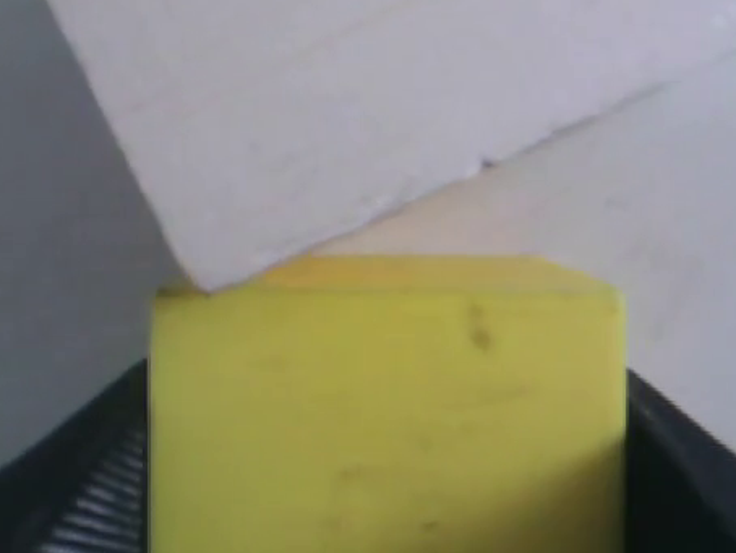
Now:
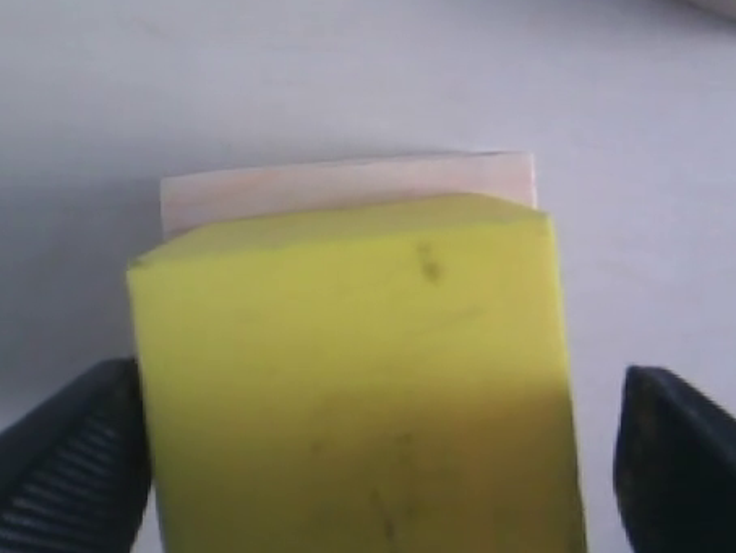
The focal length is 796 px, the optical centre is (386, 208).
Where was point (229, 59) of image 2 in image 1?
out of view
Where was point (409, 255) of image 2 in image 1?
moved
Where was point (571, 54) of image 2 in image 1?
out of view
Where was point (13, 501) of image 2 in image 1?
on the gripper
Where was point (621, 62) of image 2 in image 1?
out of view
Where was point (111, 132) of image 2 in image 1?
out of view
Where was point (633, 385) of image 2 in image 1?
on the gripper
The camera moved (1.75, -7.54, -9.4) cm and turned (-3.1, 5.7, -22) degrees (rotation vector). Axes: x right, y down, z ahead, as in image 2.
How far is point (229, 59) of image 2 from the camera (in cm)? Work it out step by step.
In image 1: out of view, so can't triangulate
Estimated depth ≈ 24.1 cm
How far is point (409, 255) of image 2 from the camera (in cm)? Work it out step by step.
In image 1: it moved, so can't triangulate
Estimated depth ≈ 11.1 cm
